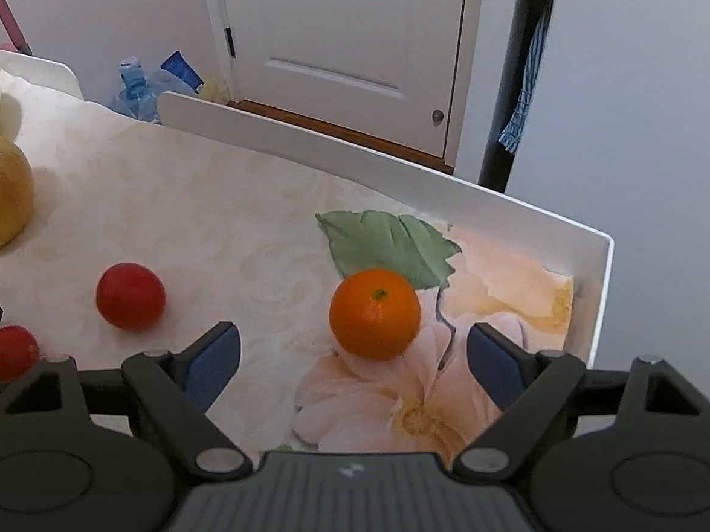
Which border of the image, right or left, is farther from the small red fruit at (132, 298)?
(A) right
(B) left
A
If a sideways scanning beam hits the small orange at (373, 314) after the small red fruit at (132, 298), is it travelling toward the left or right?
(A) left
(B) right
B
